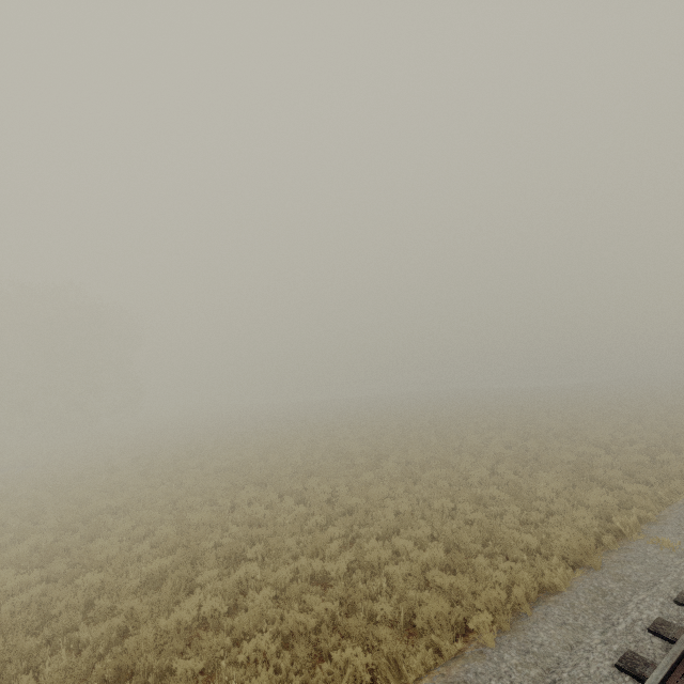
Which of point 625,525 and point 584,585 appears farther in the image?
point 625,525

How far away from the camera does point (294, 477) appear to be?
16.1 m

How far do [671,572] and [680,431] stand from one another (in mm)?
15826

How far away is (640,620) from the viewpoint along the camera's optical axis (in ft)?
17.9

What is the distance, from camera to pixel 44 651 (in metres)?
6.34

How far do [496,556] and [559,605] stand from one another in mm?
2339

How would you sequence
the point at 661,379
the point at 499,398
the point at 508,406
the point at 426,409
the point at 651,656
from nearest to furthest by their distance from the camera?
the point at 651,656 → the point at 508,406 → the point at 426,409 → the point at 499,398 → the point at 661,379

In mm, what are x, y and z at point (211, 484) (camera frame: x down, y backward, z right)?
(6740, -16156, -6185)

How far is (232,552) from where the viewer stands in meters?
9.65

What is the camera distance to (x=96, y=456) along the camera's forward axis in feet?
78.3

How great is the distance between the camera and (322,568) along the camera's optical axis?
28.0 ft

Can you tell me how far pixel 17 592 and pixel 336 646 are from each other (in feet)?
26.7

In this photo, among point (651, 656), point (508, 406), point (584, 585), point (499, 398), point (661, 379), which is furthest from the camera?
point (661, 379)

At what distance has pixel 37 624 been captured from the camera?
7066 millimetres

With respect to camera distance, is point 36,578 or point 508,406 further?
point 508,406

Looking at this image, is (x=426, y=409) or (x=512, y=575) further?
(x=426, y=409)

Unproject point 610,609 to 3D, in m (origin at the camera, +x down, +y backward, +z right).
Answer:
(4.64, -5.93, 4.66)

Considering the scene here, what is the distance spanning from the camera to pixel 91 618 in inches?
300

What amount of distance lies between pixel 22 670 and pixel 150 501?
779cm

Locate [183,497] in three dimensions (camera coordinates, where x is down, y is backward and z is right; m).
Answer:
(6.28, -13.80, -6.41)

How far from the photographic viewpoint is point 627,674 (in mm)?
4543

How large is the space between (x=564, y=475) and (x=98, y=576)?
15339 mm
